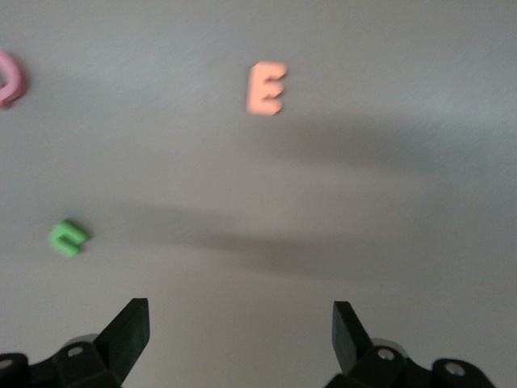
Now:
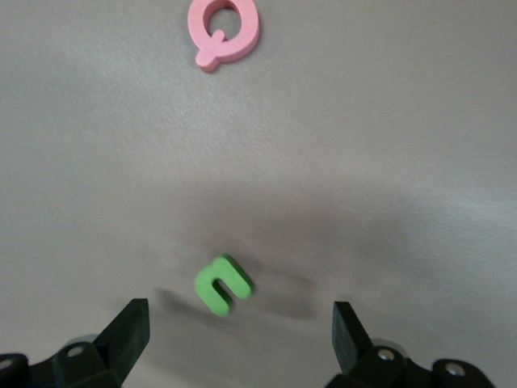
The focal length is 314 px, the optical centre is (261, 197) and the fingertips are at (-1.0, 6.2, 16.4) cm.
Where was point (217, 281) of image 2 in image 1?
[65, 236]
